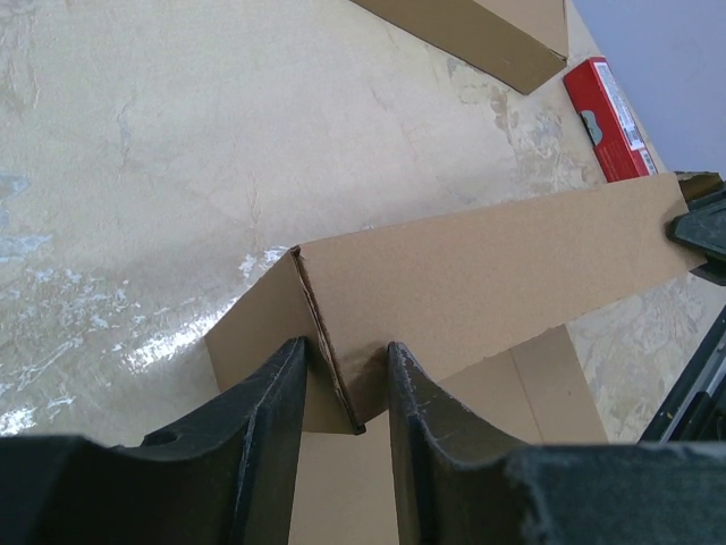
### Is it pixel (236,313) or pixel (202,388) that's farther from the camera?
Pixel (202,388).

### Quick one: depth of pixel (288,466)? Use centimeters.
10.8 cm.

### dist pixel (571,212) to pixel (202,388)? Use centimeters.
23.8 cm.

### For pixel (571,212) and pixel (690,131), which is farther from the camera?
Pixel (690,131).

### distance from camera to pixel (641,260)? Use centimeters.
23.2 cm.

### At what distance from the camera does pixel (522,416) appear? Use centimeters.
39.8 cm.

### Let me check the distance from pixel (690,131) to pixel (236,313). Use centimeters.
74.3 cm.

